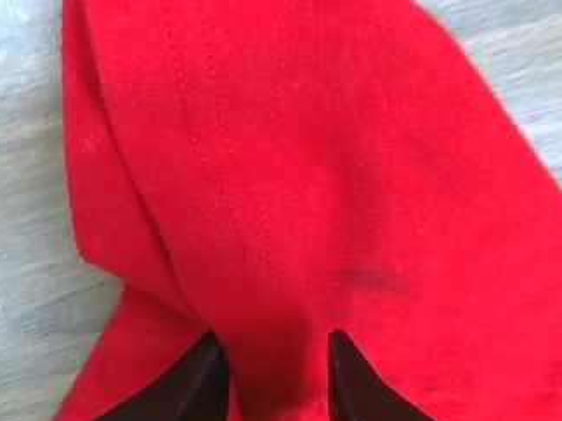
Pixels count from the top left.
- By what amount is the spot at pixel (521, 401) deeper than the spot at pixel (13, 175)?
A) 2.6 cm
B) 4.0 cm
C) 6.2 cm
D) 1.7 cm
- B) 4.0 cm
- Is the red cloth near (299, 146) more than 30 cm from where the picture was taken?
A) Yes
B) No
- B) No
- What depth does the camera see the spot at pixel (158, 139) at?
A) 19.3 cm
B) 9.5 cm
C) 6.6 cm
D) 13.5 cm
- D) 13.5 cm
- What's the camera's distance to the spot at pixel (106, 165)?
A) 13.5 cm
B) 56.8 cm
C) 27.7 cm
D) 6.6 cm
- A) 13.5 cm
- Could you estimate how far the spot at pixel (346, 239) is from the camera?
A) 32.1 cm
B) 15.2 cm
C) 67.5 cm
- B) 15.2 cm
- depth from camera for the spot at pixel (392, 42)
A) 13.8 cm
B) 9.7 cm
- A) 13.8 cm
